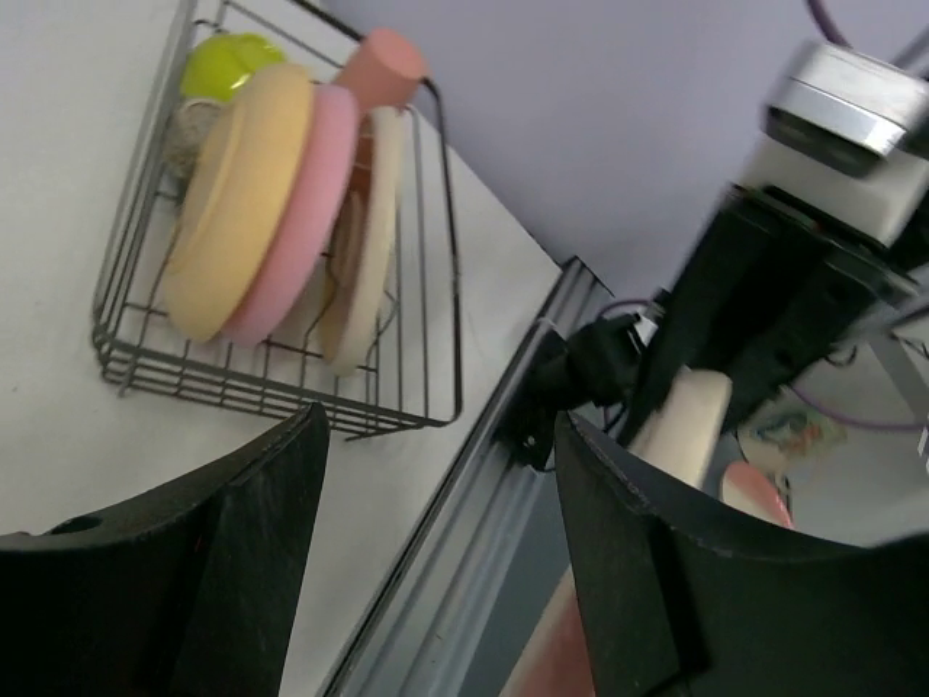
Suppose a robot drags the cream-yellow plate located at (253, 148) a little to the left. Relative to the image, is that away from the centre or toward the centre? away from the centre
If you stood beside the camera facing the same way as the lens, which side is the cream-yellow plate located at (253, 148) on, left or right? left
